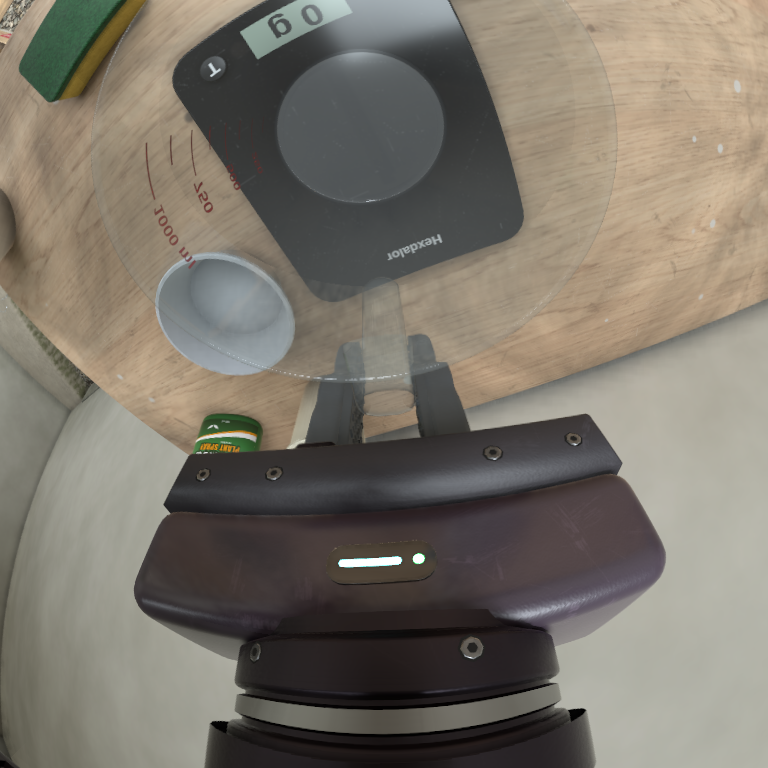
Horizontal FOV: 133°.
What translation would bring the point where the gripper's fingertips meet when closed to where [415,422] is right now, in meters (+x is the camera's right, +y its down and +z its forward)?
(0.038, 0.061, 0.242)

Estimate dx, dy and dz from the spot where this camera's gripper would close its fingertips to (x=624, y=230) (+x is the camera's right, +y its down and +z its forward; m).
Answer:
(0.211, -0.121, 0.053)

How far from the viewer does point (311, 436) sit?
0.102 m

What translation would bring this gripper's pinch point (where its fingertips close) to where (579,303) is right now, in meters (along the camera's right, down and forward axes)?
(0.189, -0.064, 0.114)

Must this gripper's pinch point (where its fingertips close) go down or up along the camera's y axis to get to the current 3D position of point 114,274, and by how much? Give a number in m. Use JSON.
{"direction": "up", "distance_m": 0.087}

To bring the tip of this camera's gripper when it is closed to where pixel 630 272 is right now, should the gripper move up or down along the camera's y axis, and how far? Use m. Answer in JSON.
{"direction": "up", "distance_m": 0.095}

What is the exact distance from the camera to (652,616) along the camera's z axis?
169 millimetres

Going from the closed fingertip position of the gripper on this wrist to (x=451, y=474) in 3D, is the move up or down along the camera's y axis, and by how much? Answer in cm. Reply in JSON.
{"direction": "down", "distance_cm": 3.3}

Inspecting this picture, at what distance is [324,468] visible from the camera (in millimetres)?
73

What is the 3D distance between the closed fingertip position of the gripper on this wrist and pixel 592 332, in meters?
0.268

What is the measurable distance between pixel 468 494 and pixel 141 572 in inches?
2.82

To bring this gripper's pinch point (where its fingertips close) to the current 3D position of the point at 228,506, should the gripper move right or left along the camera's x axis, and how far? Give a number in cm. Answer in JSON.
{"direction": "left", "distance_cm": 3.6}

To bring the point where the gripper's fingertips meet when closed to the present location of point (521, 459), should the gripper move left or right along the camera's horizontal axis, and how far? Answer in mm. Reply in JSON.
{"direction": "right", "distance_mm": 29}

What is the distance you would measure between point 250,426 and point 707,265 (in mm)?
574

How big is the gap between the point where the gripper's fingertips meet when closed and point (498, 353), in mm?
199

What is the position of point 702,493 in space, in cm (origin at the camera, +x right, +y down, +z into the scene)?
(31.4, 10.8, 20.5)

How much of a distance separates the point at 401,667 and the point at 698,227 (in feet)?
1.331

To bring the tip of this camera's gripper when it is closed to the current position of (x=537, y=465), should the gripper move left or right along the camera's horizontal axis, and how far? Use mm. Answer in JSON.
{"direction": "right", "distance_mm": 32}

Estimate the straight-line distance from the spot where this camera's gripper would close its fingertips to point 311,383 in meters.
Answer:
0.186

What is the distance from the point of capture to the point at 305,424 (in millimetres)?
290
